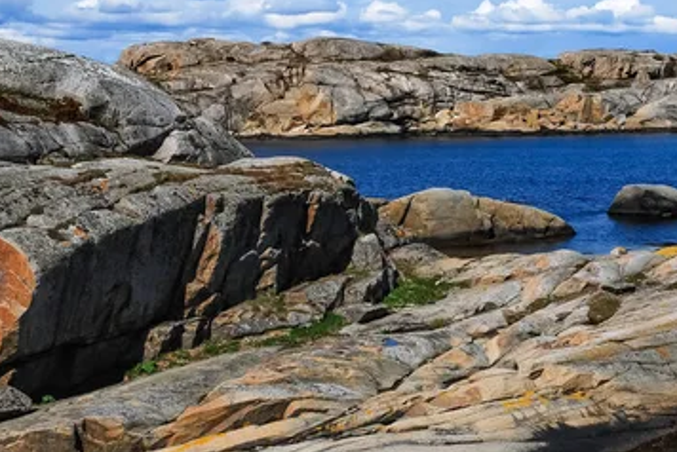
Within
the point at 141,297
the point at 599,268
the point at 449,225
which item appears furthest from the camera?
the point at 449,225

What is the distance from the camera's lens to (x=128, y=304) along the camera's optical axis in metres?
34.7

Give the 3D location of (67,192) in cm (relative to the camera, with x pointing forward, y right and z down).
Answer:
(3383, -841, -103)

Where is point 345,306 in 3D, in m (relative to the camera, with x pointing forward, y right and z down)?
(39.31, 0.26, 2.99)

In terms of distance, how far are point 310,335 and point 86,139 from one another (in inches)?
443

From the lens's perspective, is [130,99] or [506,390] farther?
[130,99]

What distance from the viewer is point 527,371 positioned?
3138 cm

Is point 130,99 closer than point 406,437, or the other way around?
point 406,437

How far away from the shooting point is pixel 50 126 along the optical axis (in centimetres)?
3935

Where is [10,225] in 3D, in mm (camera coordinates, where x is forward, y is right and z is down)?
(31947, -9583, -20)

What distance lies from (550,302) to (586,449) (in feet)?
38.5

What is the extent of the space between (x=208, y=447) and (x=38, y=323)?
23.3ft

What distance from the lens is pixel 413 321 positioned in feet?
123

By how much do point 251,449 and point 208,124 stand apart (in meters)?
19.6

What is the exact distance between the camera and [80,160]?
3841 cm

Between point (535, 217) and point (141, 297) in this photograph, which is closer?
point (141, 297)

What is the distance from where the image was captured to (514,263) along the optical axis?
45066 mm

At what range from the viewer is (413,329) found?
3668cm

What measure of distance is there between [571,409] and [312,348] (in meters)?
8.84

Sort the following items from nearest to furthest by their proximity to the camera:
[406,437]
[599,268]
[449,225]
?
[406,437]
[599,268]
[449,225]

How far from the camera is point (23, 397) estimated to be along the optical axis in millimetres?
31209

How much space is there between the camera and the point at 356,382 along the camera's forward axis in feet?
103

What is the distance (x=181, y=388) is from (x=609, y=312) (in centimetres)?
1488
